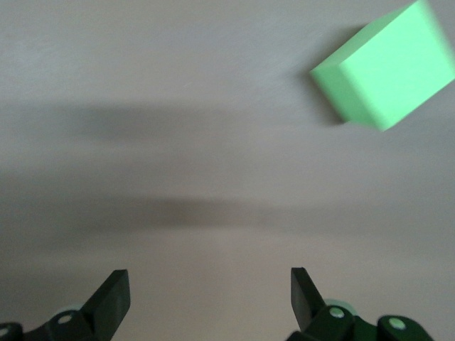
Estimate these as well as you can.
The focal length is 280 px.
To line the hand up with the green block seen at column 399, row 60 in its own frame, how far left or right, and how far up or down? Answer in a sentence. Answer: Move 0.128m right and 0.132m up.
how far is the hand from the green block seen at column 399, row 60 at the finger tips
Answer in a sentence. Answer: That's about 0.188m.
